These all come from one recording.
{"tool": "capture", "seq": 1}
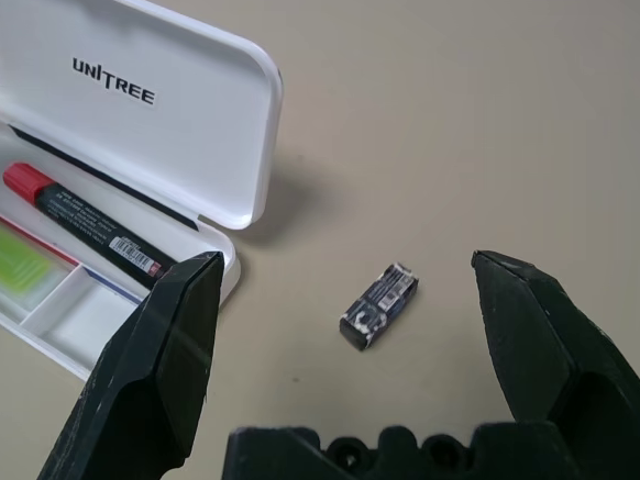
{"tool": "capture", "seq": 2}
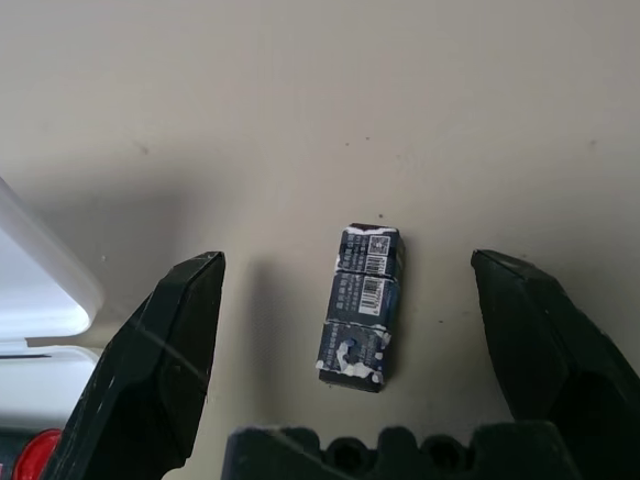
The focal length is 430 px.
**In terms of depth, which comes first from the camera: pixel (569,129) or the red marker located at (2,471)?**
the red marker located at (2,471)

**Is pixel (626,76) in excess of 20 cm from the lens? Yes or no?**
no

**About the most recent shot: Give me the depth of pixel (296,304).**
12.8 cm

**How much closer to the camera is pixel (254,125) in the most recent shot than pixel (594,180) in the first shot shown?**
10.4 cm

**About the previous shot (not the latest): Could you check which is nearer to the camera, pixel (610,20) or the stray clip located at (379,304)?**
the stray clip located at (379,304)

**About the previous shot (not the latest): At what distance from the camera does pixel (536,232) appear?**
23.8 cm

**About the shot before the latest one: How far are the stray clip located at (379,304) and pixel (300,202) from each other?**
7.9 cm

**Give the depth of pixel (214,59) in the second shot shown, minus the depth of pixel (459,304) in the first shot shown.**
-3.8 cm

